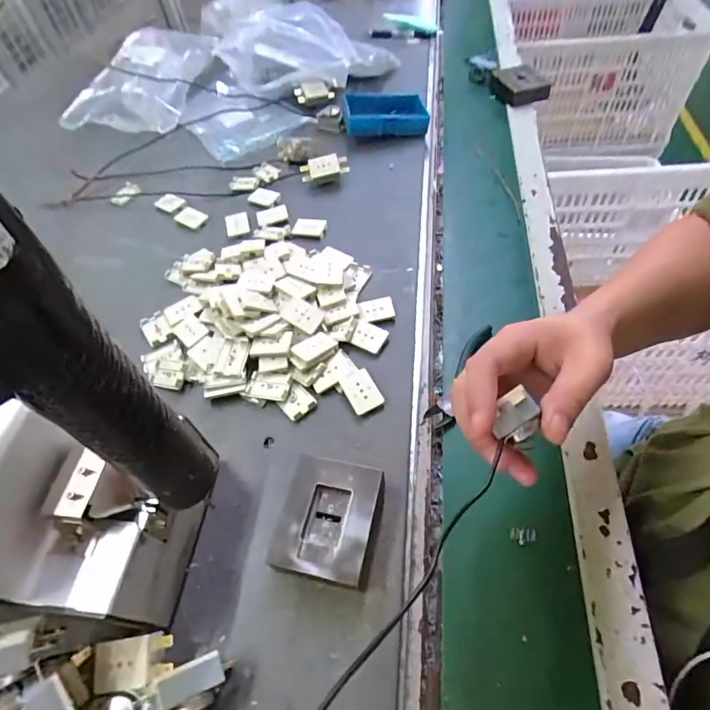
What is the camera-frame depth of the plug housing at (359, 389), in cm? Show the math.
Edge pixels: (352, 371), (375, 410)
True size across the line of sight ≈ 3.9 cm
Size in pixels = √((375 - 352)² + (410 - 371)²) = 45 px
Focal length ≈ 450 px
Distance = focal length · true size / size in pixels = 450 · 3.9 / 45 = 39.0 cm
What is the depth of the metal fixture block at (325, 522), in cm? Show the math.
Edge pixels: (339, 461), (311, 577)
True size across the line of sight ≈ 8.6 cm
Size in pixels = √((339 - 311)² + (577 - 461)²) = 119 px
Distance = focal length · true size / size in pixels = 450 · 8.6 / 119 = 32.5 cm
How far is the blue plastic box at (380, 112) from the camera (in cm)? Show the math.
Edge pixels: (342, 115), (429, 115)
True size across the line of sight ≈ 12.3 cm
Size in pixels = 429 - 342 = 87 px
Distance = focal length · true size / size in pixels = 450 · 12.3 / 87 = 63.6 cm
